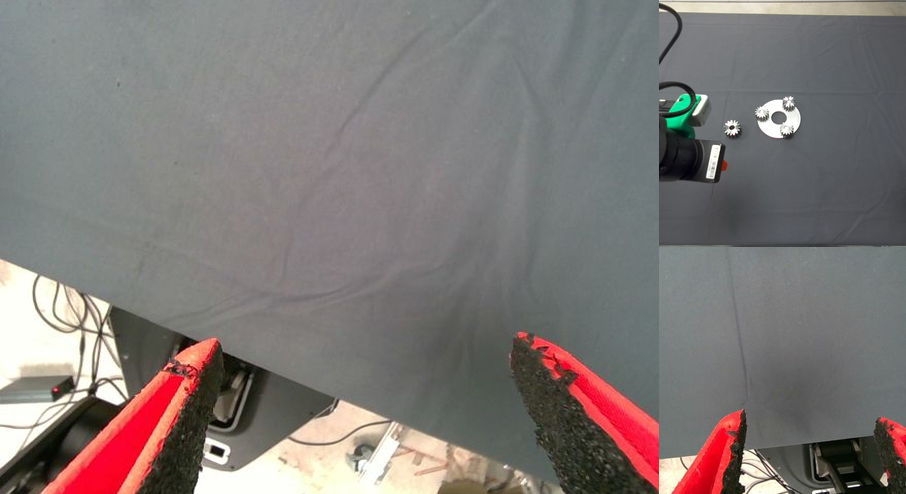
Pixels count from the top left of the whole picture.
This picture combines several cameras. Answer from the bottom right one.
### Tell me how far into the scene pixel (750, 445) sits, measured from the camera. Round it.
13 inches

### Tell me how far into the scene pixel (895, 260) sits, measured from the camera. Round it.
11 inches

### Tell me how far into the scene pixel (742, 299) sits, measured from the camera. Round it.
11 inches

